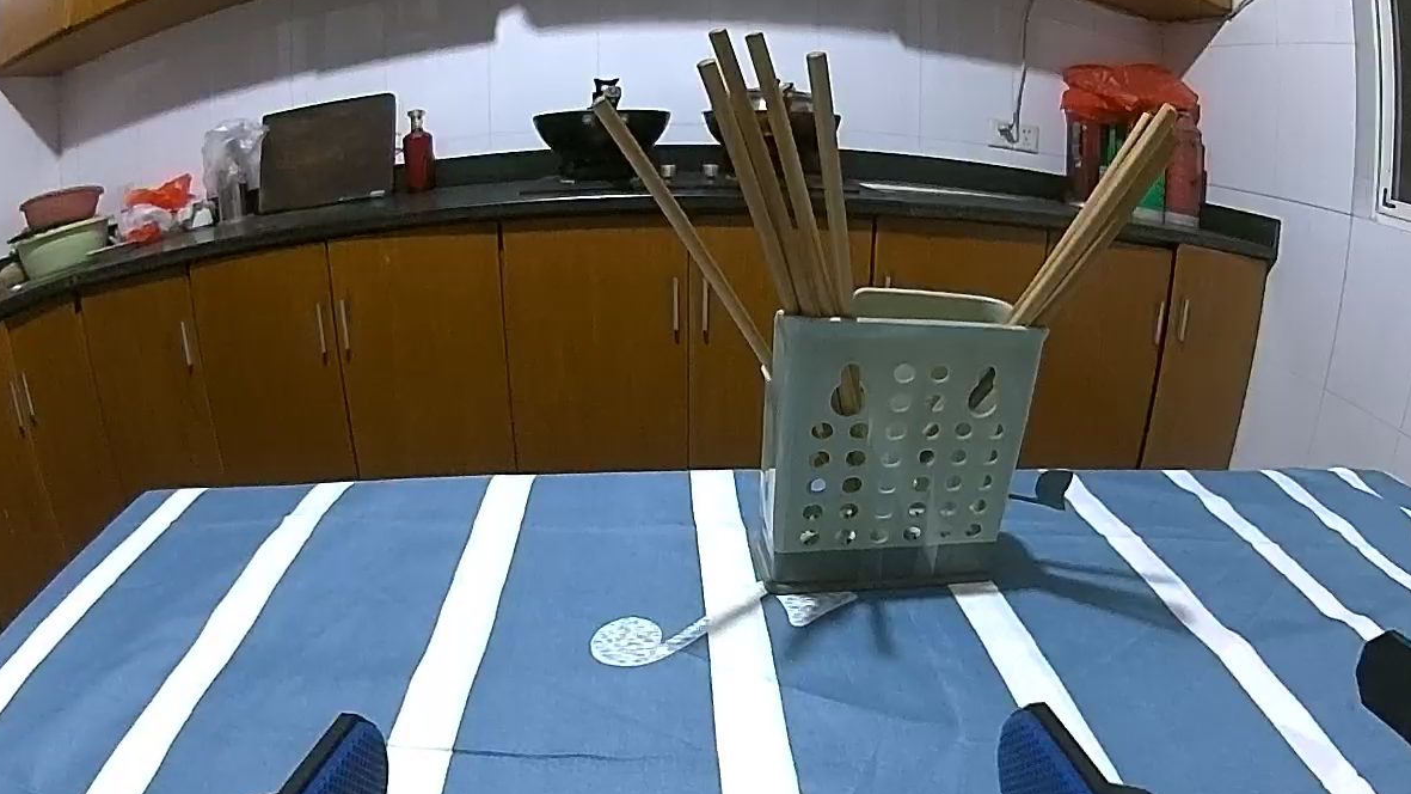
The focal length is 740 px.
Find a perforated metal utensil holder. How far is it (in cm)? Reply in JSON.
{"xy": [891, 490], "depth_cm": 35.7}
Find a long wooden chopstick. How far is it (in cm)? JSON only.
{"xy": [727, 123], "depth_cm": 24.7}
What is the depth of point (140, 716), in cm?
26.1
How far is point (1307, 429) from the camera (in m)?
1.401
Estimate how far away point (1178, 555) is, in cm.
40.9
